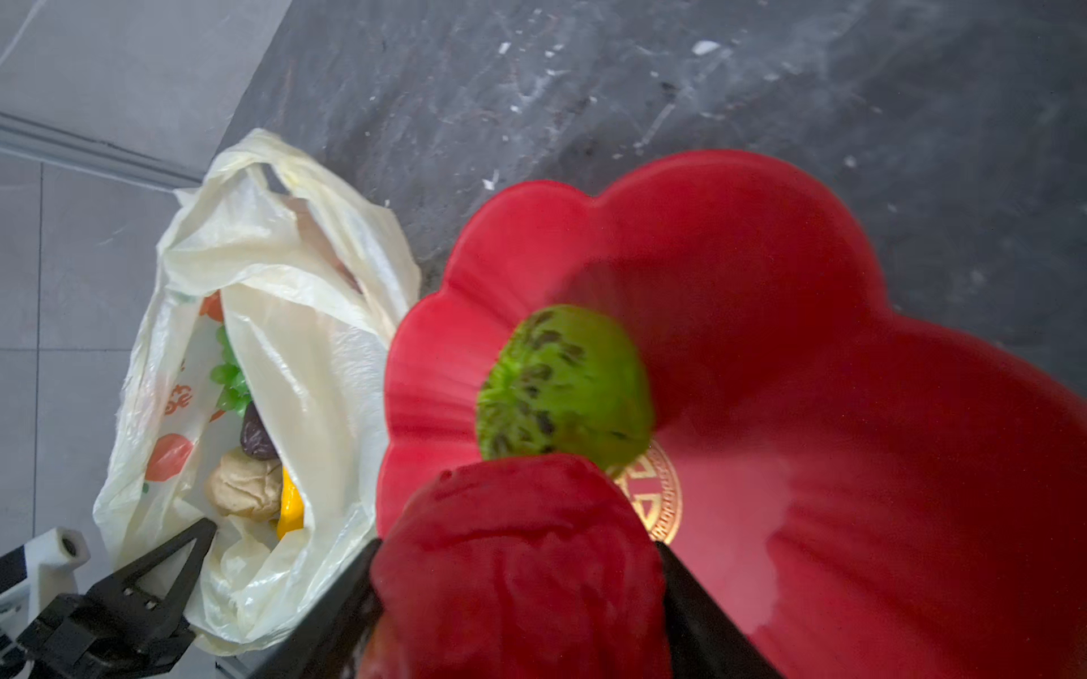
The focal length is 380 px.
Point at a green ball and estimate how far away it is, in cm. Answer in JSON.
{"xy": [565, 382], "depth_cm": 12.5}
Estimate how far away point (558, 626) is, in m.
0.063
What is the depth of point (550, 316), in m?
0.137
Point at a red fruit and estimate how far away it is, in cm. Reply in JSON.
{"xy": [517, 546], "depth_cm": 6.8}
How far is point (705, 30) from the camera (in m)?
0.162
